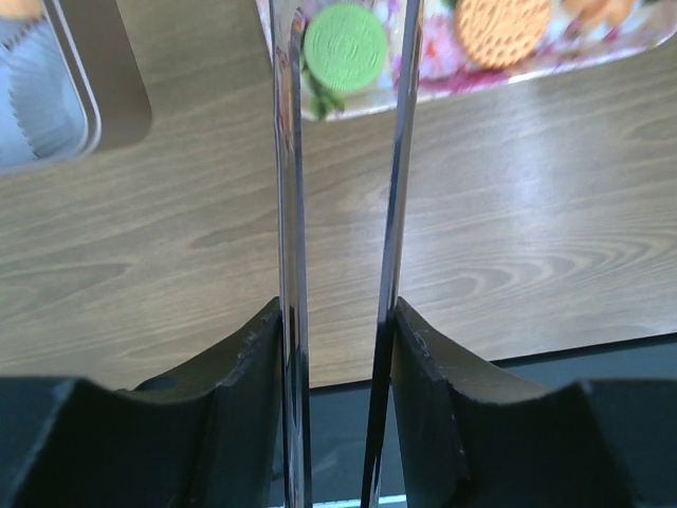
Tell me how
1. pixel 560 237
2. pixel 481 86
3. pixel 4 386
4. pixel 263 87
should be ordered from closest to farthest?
pixel 4 386 < pixel 481 86 < pixel 263 87 < pixel 560 237

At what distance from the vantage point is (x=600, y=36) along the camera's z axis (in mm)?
220

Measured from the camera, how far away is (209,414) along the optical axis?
6.4 centimetres

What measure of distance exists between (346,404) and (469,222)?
171mm

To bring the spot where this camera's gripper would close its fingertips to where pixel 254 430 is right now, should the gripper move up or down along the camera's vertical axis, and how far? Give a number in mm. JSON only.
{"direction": "down", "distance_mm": 22}

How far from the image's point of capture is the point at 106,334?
12.56 inches

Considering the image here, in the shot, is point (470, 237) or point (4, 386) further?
point (470, 237)

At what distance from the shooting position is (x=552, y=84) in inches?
9.17

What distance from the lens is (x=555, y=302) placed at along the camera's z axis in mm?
285

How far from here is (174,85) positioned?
0.806 ft

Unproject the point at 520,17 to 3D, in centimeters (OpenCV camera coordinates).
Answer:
(9.1, -12.2, 20.9)

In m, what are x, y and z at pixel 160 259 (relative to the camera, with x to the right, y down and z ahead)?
(-0.129, 0.002, 0.291)

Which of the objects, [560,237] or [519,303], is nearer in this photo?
[560,237]

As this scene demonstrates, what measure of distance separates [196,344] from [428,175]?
21.3 centimetres

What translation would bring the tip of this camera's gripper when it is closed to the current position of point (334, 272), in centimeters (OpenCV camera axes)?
(-0.3, -0.7, 13.7)

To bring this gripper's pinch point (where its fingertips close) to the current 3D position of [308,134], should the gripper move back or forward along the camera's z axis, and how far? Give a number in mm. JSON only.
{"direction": "forward", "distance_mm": 103}

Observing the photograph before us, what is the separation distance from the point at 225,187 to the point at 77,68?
9.9cm

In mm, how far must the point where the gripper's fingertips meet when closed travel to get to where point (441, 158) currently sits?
144

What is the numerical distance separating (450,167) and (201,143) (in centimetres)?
15.6

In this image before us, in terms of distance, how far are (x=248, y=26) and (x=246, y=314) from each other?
18.8 cm

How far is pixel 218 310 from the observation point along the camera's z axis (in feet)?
1.00

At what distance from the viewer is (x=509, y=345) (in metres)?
0.30

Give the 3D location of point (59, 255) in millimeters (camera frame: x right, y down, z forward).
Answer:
(-203, -1, 295)

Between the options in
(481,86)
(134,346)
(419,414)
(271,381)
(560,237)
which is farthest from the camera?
(134,346)

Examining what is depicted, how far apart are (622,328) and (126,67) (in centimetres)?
36.3

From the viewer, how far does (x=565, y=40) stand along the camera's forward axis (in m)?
0.22

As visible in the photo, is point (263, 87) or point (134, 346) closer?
point (263, 87)
